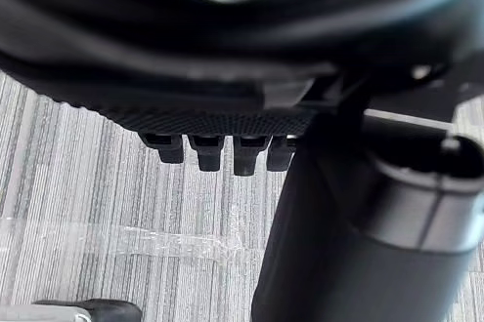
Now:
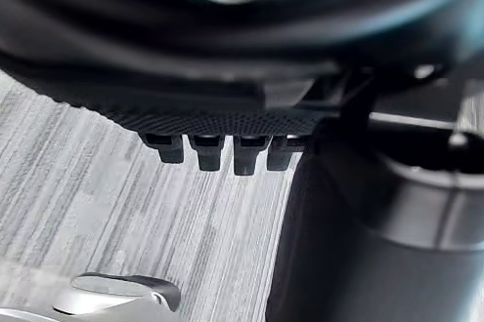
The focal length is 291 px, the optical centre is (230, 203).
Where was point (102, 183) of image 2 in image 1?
hidden
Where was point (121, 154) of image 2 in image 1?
hidden
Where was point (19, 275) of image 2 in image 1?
[168, 249]
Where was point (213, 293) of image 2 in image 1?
hidden
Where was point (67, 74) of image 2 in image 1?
on the gripper
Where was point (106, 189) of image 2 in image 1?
hidden
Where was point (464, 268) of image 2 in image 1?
on the gripper
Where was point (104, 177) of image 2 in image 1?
hidden
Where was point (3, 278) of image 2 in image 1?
[158, 254]
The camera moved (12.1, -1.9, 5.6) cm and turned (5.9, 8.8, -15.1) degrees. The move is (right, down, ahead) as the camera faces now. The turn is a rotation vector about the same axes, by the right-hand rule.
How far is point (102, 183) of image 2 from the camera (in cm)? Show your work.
In image 1: hidden, so can't triangulate
Depth by eye ≈ 59.9 cm
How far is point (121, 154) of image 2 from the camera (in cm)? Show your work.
In image 1: hidden, so can't triangulate
Depth by eye ≈ 62.7 cm
